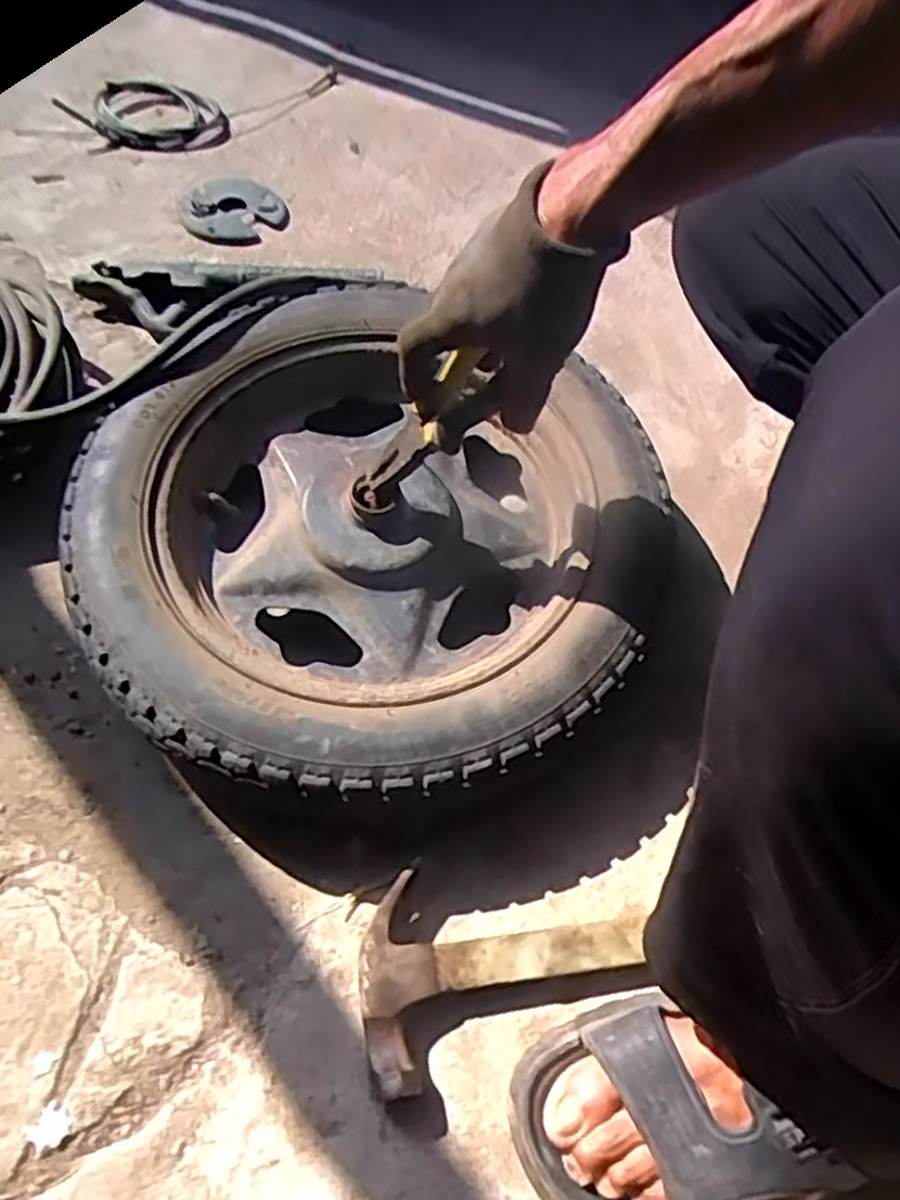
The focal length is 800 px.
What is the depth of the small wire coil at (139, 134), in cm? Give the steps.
Edges: (53, 104), (227, 116)
Actual span ~ 22.0 cm
Span in pixels = sqrt((227 - 53)**2 + (116 - 104)**2) = 174 px
Distance = focal length * actual span / span in pixels = 800 * 22.0 / 174 = 101.1 cm
